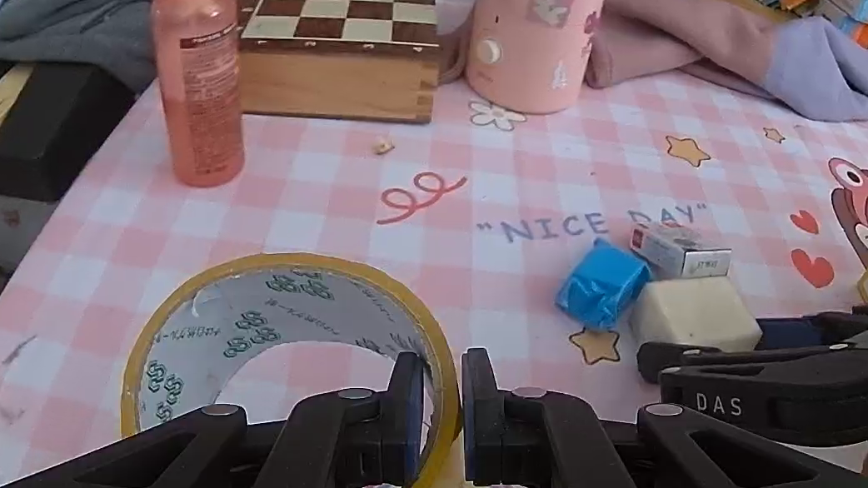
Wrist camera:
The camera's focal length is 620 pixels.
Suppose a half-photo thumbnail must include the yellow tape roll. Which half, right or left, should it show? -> left
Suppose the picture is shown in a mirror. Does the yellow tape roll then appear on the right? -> yes
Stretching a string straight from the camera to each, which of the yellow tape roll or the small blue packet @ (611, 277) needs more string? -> the small blue packet
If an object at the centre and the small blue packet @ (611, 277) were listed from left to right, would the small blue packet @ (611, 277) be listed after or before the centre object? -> after
